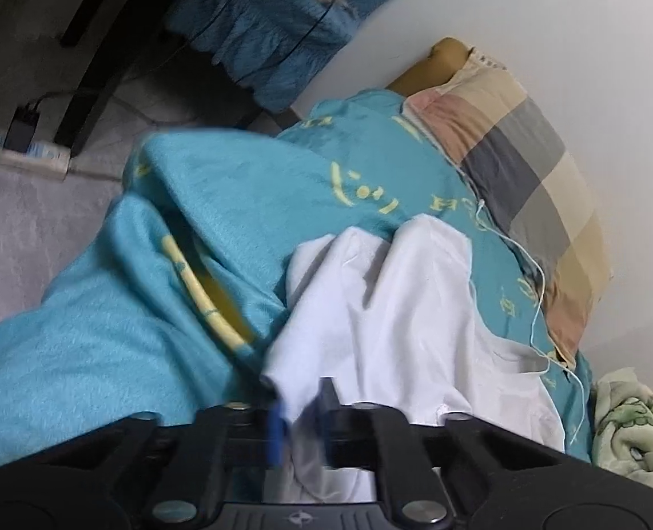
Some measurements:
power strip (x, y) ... [23, 156]
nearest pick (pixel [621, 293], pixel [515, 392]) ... pixel [515, 392]
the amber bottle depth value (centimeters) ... Not in this picture
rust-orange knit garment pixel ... Not in view
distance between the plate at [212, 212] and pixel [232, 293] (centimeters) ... Plate not found
